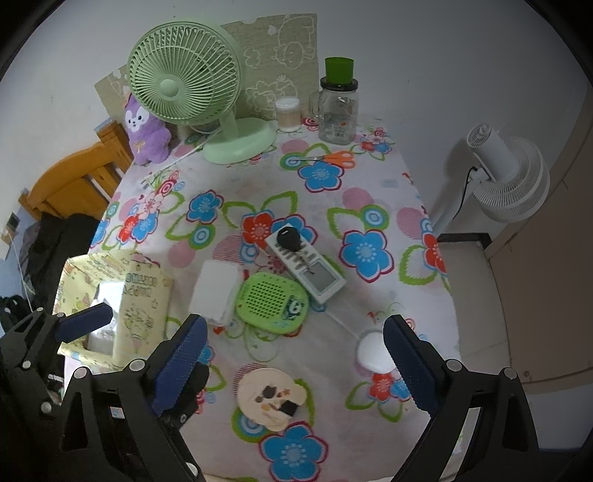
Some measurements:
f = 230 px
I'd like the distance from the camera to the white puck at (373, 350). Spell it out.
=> Twenty-four centimetres
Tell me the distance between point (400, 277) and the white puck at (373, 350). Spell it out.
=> Eleven centimetres
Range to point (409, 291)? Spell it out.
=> Twenty-eight centimetres
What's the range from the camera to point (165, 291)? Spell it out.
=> Twenty-nine centimetres
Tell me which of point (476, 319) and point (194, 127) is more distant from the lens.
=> Point (476, 319)
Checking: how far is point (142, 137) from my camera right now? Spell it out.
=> Forty-one centimetres
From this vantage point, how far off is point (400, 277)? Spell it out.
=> Twenty-nine centimetres
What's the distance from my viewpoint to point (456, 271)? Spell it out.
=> One hundred three centimetres
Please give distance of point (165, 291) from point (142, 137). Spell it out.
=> Forty centimetres
